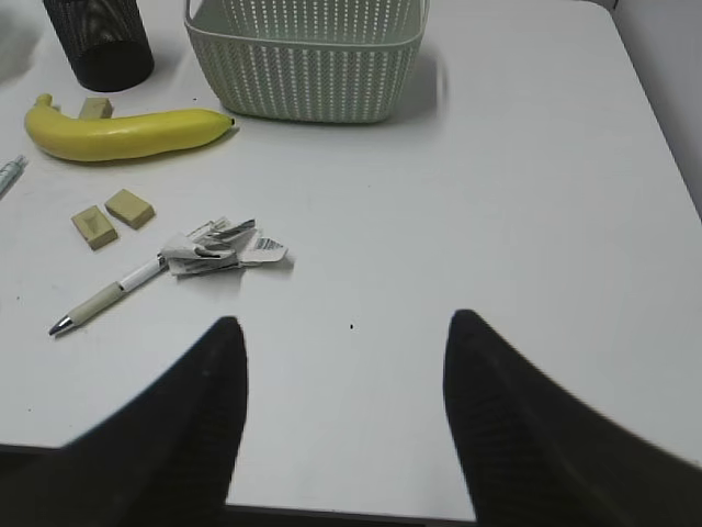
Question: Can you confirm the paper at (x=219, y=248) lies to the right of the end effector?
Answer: no

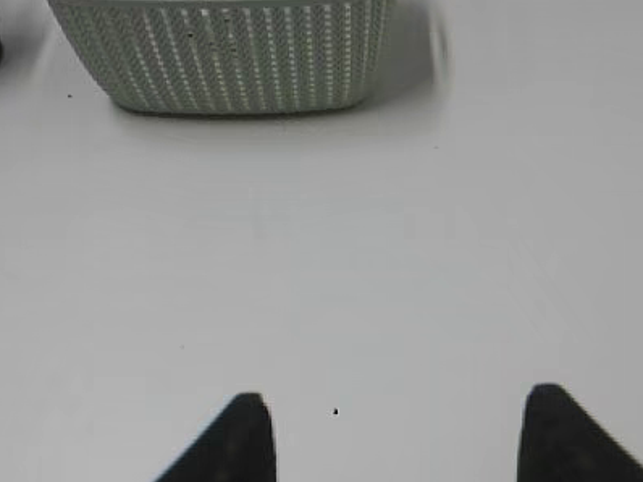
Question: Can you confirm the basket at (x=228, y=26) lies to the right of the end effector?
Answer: no

